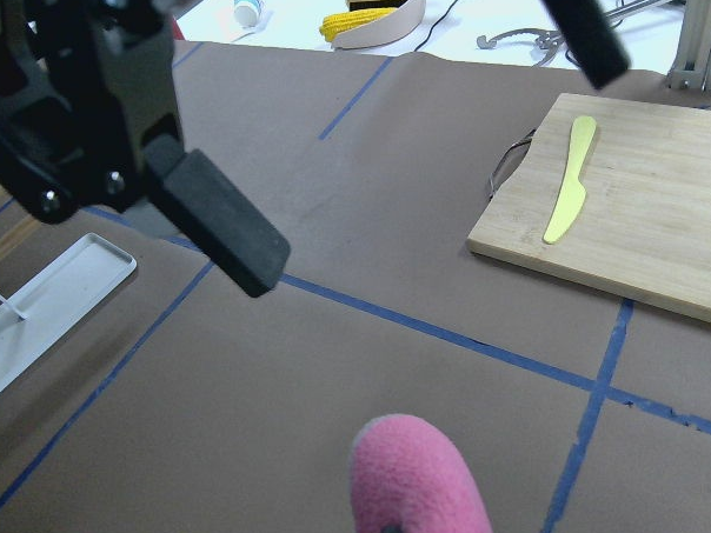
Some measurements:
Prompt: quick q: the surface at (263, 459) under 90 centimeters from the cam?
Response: yes

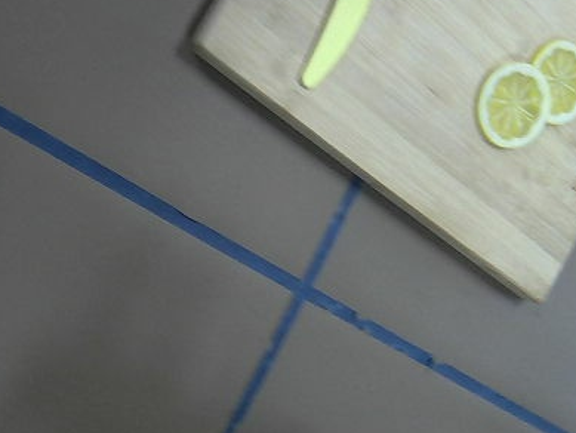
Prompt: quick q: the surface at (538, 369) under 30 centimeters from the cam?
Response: no

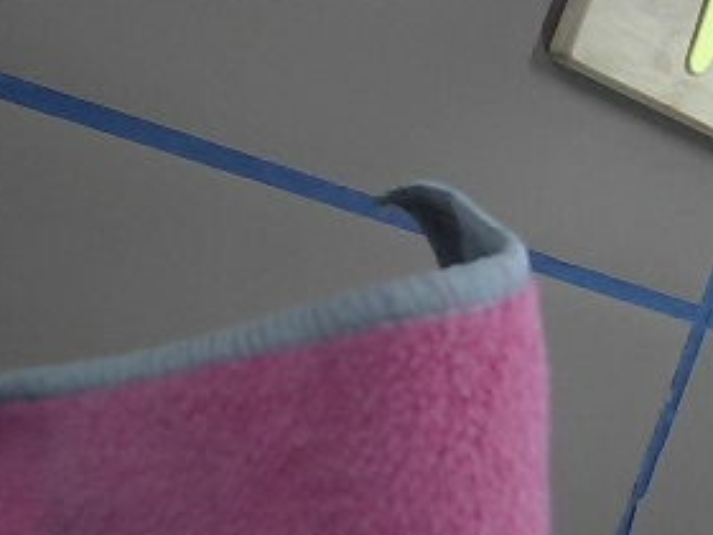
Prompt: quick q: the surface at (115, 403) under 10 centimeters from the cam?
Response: no

